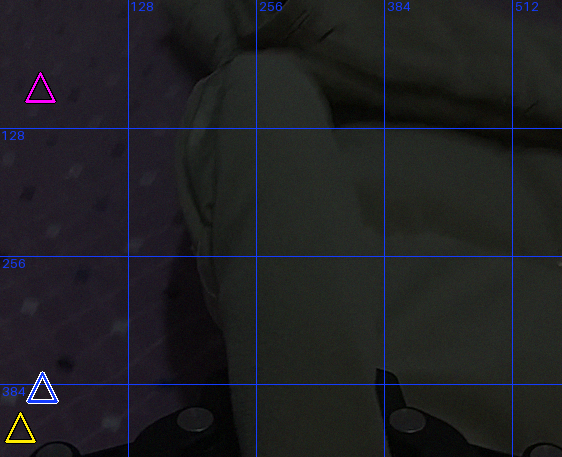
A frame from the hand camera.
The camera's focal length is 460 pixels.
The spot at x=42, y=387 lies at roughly 0.183 metres from the camera.
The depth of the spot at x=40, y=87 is 0.316 metres.
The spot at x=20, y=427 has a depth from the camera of 0.167 metres.
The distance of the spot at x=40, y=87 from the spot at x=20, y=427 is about 0.259 metres.
